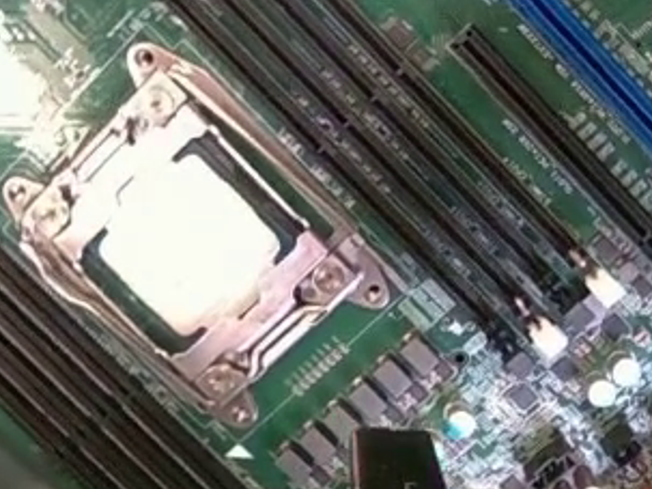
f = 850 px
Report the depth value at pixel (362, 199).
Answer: 0.240 meters.
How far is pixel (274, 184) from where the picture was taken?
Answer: 0.245 meters.
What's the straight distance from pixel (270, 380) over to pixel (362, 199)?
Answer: 0.064 meters.
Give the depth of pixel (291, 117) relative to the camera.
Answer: 0.238 meters.
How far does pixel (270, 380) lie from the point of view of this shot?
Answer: 0.259 meters.
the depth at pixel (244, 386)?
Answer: 0.257 meters.
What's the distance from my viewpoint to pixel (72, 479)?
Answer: 0.272 meters.
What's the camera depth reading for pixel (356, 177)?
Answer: 0.240 meters.
